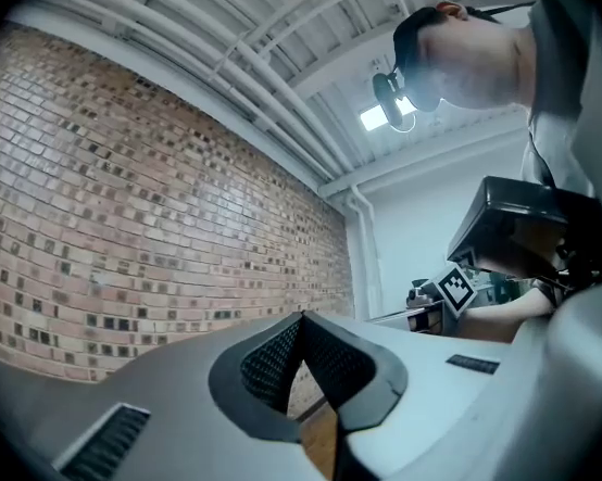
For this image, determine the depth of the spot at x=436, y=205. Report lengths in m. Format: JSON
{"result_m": 1.778}
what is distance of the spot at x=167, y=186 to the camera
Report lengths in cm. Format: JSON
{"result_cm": 71.2}
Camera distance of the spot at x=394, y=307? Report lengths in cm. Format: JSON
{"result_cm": 183.8}
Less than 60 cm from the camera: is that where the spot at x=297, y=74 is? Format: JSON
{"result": false}
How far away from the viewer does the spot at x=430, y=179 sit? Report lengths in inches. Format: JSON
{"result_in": 72.9}
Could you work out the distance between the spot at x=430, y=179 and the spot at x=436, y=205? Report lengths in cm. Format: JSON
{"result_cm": 40.7}
